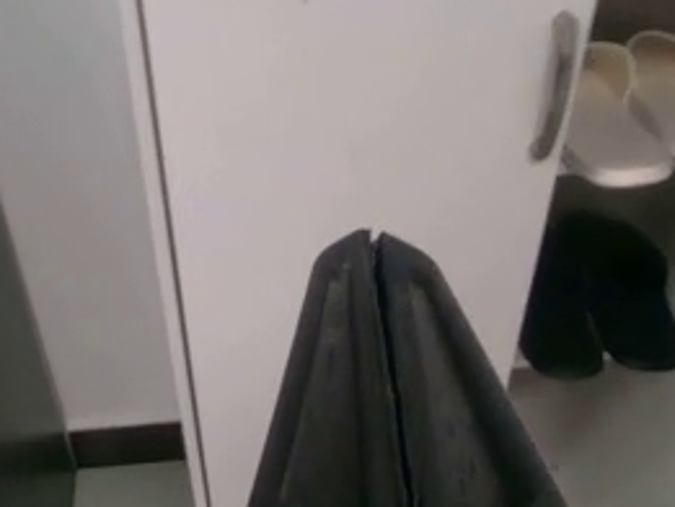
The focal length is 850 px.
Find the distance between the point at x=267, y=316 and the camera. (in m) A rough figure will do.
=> 0.55
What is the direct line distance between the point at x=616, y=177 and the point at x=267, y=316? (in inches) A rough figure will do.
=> 10
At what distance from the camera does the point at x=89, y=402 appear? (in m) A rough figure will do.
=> 0.97
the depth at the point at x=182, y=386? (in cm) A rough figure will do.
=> 58
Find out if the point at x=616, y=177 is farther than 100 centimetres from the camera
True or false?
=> false
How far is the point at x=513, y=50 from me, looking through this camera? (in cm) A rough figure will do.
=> 46
